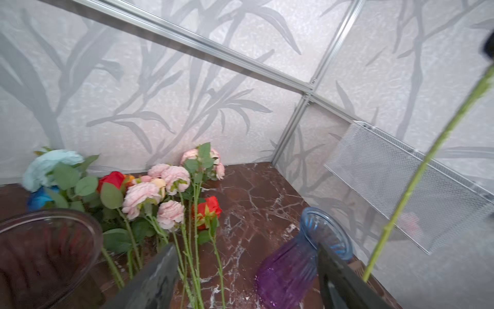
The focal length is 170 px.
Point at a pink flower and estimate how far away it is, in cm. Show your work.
Pixel: (170, 210)
Edges: (157, 214), (183, 215)
Span in pixels = sqrt((183 - 157)^2 + (215 - 214)^2) = 26 px
Real span: about 5.8 cm
Distance from the camera = focal length * real span / span in pixels = 170 * 5.8 / 26 = 37.9 cm
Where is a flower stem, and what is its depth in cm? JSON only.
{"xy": [127, 225], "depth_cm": 34.6}
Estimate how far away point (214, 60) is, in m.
0.51
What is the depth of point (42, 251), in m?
0.18
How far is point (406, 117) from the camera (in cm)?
55.5
